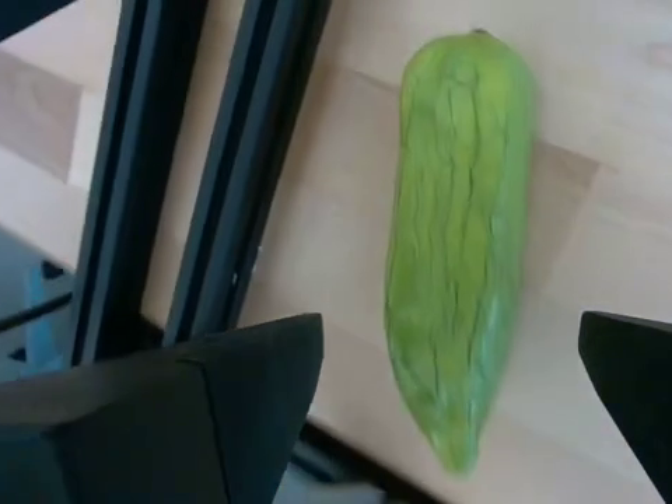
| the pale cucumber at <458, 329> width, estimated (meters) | 0.040 |
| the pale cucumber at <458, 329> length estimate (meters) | 0.131 |
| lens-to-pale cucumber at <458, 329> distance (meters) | 0.137 |
